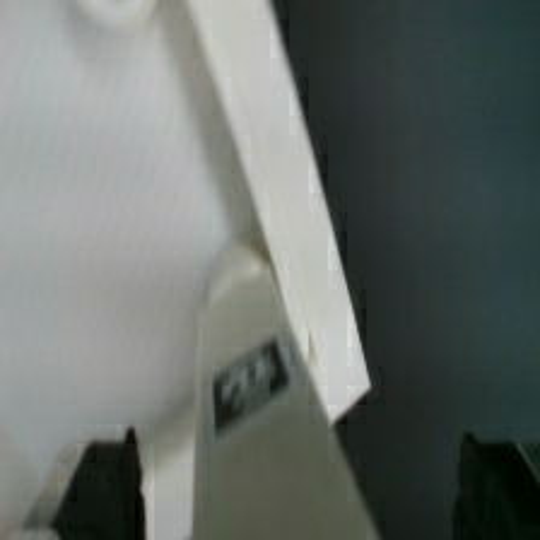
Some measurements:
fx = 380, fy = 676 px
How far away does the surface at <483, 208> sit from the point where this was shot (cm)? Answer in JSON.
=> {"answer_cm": 21.1}
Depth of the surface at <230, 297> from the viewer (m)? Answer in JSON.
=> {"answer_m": 0.155}
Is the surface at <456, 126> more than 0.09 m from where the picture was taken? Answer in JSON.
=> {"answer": true}
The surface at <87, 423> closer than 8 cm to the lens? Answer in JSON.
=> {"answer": false}
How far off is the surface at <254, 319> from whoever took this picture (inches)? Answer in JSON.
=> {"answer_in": 5.1}
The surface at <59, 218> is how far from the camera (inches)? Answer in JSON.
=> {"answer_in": 6.9}
